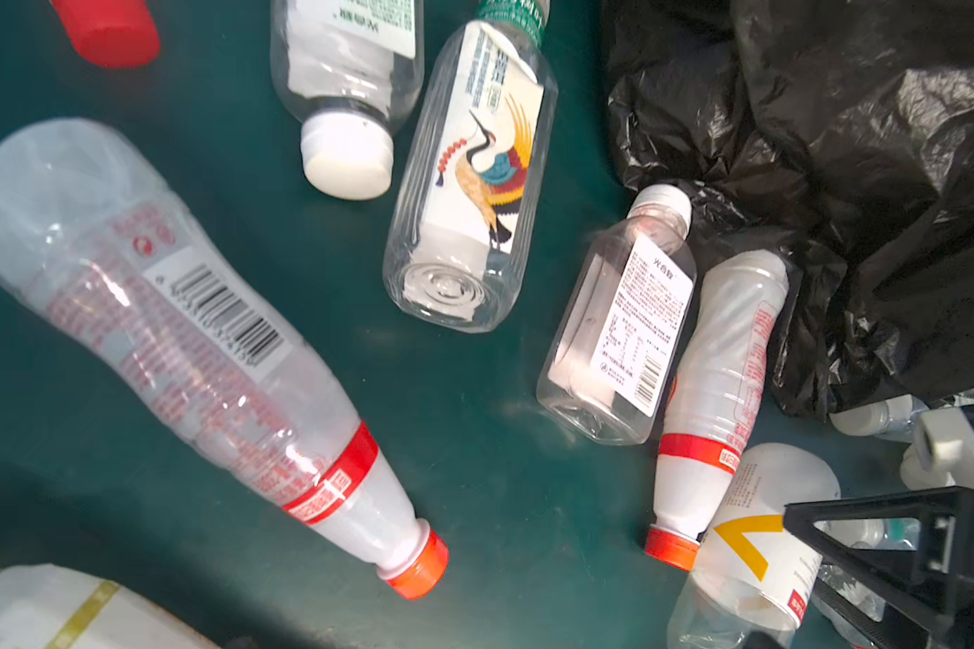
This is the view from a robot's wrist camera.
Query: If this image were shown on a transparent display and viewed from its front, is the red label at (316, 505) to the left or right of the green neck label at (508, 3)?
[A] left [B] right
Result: A
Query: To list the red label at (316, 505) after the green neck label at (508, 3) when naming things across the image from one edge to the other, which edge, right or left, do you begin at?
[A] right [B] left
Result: A
